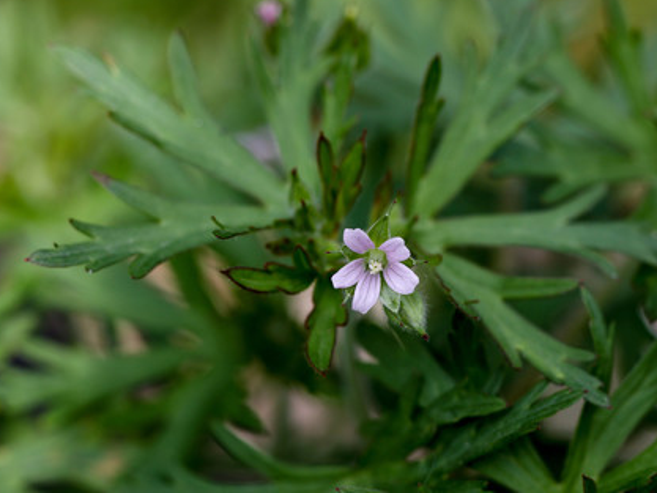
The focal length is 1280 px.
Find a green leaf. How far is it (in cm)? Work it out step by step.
Location: (150, 237)
Endpoints: (27, 259), (282, 211)
Size in the image = √((282 - 27)² + (259 - 211)²) = 259 px
True size ≈ 2.9 cm
Depth = focal length · true size / size in the image = 1280 · 2.9 / 259 = 14.3 cm
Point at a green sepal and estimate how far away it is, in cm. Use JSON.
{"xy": [405, 311], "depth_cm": 13.3}
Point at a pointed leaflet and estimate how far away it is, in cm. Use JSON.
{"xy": [552, 233], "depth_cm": 15.0}
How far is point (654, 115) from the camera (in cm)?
16.5
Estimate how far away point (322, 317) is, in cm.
13.6
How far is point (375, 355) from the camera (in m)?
0.148
